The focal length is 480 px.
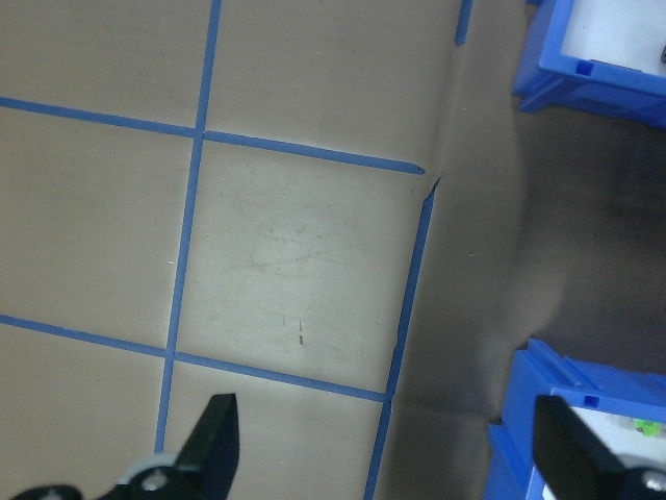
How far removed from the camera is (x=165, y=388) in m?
0.53

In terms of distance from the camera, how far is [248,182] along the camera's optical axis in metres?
0.49

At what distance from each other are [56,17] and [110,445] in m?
0.46

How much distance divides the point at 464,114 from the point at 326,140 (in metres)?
0.14

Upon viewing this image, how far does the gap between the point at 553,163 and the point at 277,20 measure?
298mm

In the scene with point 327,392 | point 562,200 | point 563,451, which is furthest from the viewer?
point 327,392

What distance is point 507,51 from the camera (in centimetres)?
44.9

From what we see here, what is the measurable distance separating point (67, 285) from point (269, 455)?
11.30 inches

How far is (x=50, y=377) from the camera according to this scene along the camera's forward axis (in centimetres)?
54.0

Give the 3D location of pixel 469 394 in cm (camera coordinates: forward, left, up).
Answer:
(48.9, -13.5, -14.6)

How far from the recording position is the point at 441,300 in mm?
482

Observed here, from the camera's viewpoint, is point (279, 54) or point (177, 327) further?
point (177, 327)

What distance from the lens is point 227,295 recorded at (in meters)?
0.51

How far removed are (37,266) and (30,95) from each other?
181mm

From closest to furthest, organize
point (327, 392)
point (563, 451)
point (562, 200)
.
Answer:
1. point (563, 451)
2. point (562, 200)
3. point (327, 392)

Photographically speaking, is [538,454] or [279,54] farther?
[279,54]

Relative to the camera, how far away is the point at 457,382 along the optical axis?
0.49 meters

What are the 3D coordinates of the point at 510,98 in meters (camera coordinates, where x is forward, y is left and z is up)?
(0.453, -0.163, 0.143)

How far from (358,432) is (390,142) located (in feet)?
0.99

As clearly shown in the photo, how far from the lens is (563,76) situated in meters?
0.34

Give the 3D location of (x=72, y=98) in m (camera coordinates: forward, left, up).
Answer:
(0.499, 0.275, 0.158)

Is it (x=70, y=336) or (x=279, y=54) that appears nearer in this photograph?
(x=279, y=54)

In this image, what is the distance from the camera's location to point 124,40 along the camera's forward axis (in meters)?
0.49
